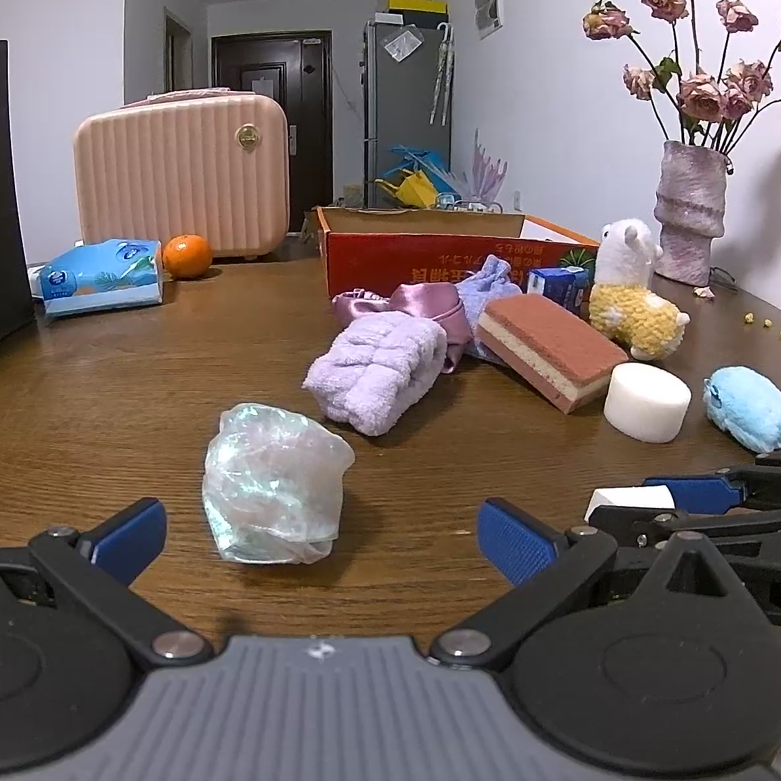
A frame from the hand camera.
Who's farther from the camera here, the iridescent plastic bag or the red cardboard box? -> The red cardboard box sits farther back.
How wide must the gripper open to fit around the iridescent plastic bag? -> Looks like 2.2 inches.
